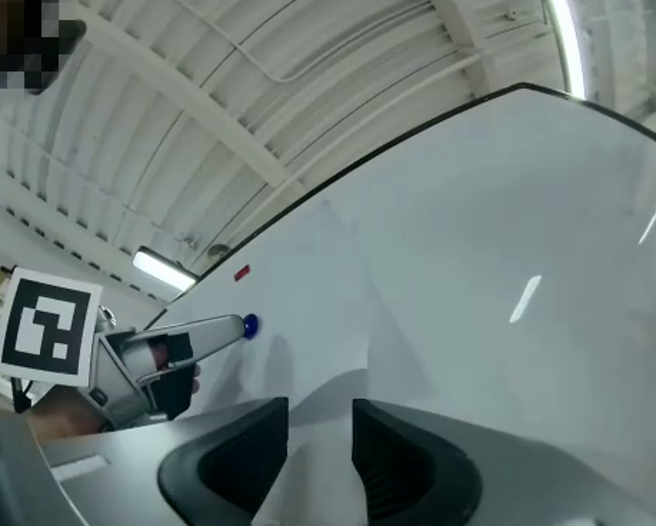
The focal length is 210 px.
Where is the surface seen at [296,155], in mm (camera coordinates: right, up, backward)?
(-208, 751, -1435)

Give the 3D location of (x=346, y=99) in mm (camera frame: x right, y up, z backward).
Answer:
(127, 1045, -1236)

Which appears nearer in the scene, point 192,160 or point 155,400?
point 155,400

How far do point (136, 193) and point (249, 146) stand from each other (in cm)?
102.7

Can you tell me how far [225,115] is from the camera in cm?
115.6

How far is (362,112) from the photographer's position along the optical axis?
1293mm

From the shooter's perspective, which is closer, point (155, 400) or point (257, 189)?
point (155, 400)

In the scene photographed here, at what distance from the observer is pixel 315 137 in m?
1.38

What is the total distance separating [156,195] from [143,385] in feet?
6.15

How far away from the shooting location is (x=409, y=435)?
0.192 ft

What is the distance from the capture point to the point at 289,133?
1.34 m

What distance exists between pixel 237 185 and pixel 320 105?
2.590ft

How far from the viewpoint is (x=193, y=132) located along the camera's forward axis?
1202mm

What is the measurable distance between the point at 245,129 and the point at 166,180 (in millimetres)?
721

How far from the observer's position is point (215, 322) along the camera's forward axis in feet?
0.56

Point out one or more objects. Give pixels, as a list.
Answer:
- paper (336, 350)
- magnet (250, 325)

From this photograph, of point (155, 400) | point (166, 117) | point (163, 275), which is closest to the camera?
point (155, 400)

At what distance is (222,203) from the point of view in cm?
157.0
